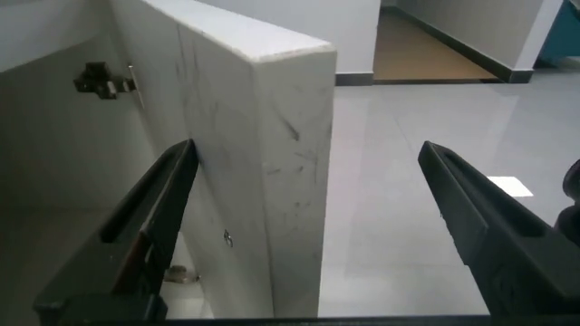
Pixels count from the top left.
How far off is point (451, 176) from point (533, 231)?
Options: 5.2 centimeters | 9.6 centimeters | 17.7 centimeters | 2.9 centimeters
2.9 centimeters
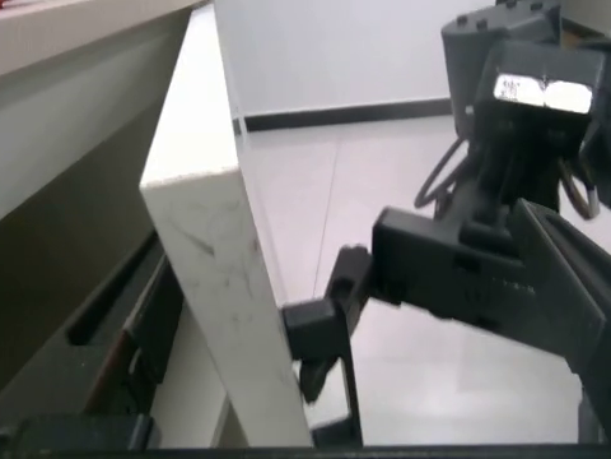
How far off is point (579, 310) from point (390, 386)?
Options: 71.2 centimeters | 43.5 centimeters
71.2 centimeters
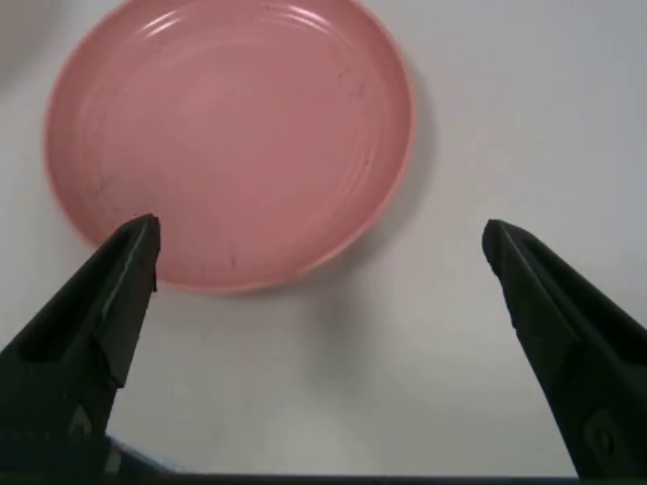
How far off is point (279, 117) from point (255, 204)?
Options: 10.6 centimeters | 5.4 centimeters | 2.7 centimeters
5.4 centimeters
